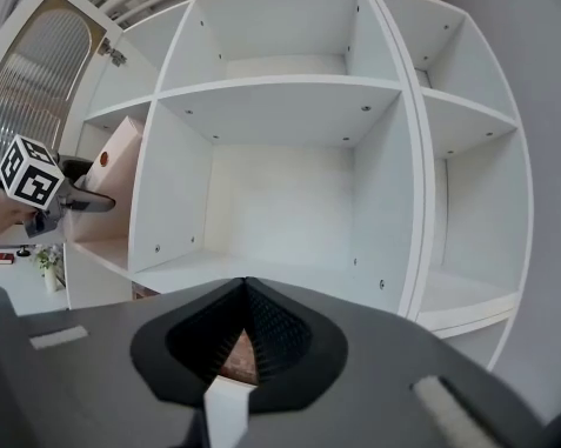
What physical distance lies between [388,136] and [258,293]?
0.947ft

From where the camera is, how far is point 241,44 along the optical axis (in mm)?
352

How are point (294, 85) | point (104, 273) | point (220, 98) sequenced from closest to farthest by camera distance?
point (294, 85) → point (220, 98) → point (104, 273)

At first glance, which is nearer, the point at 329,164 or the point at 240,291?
the point at 240,291

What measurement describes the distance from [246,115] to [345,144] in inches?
9.77

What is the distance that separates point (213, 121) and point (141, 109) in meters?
0.153

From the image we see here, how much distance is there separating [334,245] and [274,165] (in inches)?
9.81

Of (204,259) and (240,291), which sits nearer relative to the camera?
(240,291)

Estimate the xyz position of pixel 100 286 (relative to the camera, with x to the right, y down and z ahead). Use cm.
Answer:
(-52.3, 21.8, 37.0)

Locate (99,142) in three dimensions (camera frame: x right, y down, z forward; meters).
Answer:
(-0.479, -0.200, 0.291)

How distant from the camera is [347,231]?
43.7 centimetres

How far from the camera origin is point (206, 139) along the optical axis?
0.399 metres

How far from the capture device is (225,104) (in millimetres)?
246

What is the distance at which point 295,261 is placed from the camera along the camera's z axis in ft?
1.484

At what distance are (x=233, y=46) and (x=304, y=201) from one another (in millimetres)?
512

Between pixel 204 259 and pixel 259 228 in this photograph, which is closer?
pixel 204 259

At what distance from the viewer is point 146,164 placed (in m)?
0.227

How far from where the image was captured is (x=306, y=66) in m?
0.406

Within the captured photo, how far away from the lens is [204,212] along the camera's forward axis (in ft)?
1.476

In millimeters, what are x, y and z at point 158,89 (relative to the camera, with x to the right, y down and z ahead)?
(-211, -232, 209)

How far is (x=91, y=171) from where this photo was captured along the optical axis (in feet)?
0.706

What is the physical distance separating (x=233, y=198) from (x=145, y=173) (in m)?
0.244

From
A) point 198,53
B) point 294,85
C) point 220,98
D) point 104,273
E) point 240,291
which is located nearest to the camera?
point 240,291
